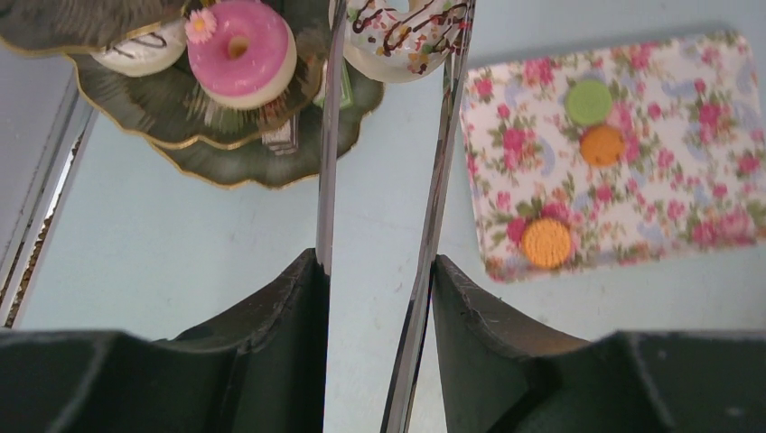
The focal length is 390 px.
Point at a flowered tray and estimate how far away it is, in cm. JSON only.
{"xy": [674, 202], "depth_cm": 39.4}
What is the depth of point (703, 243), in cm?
39.4
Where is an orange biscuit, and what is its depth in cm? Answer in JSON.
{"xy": [546, 238], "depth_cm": 38.5}
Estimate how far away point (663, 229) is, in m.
0.394
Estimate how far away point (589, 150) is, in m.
0.388
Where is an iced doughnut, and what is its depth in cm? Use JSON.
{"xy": [243, 58], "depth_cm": 24.1}
